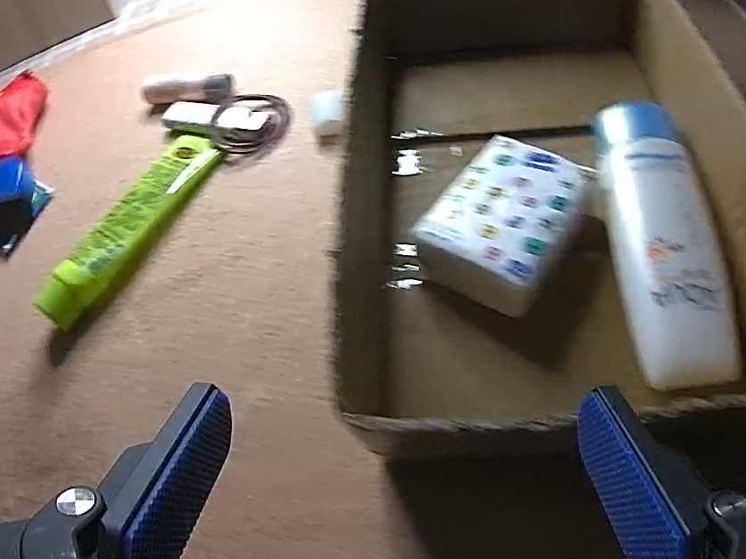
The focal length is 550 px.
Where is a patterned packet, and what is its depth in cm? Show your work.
Position in the image: (502, 223)
Edges: (443, 192), (565, 251)
Size in pixels = √((565 − 443)² + (251 − 192)²) = 136 px
Physical size ≈ 5.8 cm
Depth = focal length × physical size / size in pixels = 550 × 5.8 / 136 = 23.5 cm
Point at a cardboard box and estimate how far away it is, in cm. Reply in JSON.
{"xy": [351, 199], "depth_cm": 21.4}
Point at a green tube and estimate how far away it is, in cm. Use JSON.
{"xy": [133, 227], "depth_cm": 28.5}
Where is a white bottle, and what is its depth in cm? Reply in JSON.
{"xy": [662, 243], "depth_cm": 20.1}
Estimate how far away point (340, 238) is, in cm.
19.2
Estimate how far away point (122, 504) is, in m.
0.072
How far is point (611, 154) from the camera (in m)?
0.240
